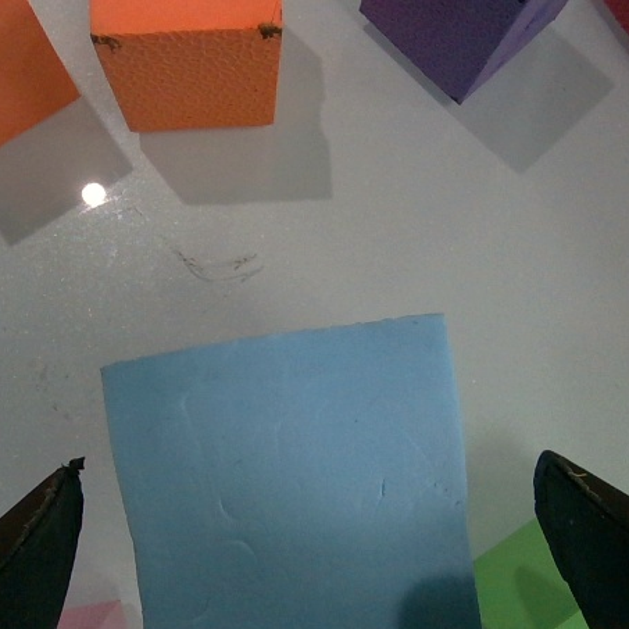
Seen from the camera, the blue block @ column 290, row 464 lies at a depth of 8.7 cm.
